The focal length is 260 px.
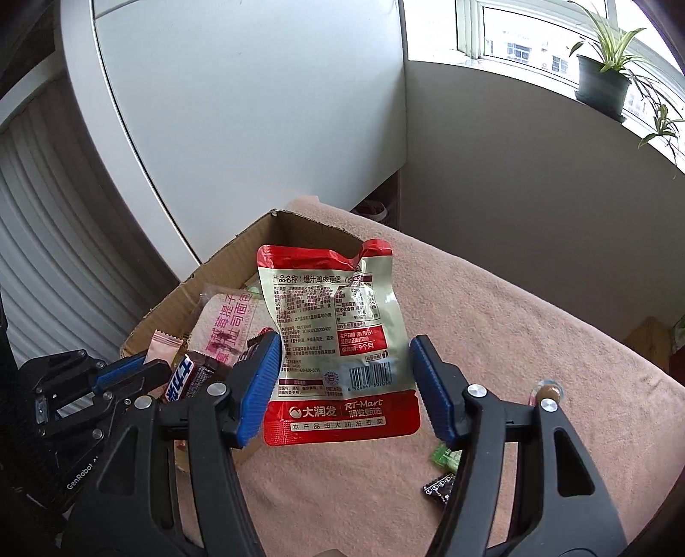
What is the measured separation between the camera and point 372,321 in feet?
0.373

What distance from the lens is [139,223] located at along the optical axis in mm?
234

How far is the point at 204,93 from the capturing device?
23.2cm

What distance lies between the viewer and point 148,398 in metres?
0.062

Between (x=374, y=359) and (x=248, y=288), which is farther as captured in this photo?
(x=248, y=288)

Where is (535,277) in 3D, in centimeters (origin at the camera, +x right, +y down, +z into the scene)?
(58.3, 2.0, 65.0)

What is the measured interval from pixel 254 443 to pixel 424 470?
13.9cm

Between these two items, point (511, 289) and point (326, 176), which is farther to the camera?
point (326, 176)

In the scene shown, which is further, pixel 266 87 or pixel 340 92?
pixel 340 92

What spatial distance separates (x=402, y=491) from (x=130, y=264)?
0.493m

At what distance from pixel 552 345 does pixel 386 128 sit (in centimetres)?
57.3

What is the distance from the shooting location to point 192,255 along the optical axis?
0.319 metres

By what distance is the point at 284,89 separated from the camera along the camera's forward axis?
0.319 m

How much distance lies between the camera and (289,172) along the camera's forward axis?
1.341 ft

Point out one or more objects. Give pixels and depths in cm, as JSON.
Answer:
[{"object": "snack", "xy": [160, 349], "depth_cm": 13.6}, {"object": "box", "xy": [299, 226], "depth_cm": 30.1}]

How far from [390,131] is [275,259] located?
23.59 inches

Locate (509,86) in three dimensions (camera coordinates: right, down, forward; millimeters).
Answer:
(365, -405, 387)

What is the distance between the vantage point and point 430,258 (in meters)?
0.304
